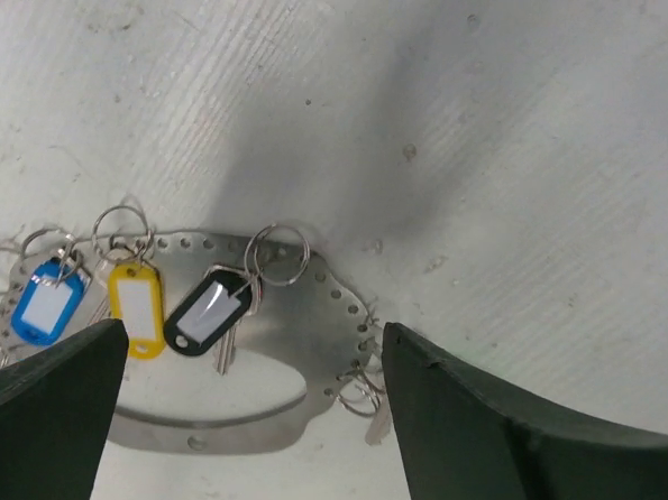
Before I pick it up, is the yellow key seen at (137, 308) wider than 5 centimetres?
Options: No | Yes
No

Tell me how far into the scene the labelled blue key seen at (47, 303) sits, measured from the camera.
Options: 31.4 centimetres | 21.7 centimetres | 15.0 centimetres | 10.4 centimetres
21.7 centimetres

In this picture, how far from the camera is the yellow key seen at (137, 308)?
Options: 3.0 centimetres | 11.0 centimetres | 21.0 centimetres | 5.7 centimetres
21.0 centimetres

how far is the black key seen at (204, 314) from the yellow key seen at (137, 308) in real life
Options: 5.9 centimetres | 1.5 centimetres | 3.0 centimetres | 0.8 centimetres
3.0 centimetres

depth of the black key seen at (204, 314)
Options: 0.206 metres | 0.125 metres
0.206 metres

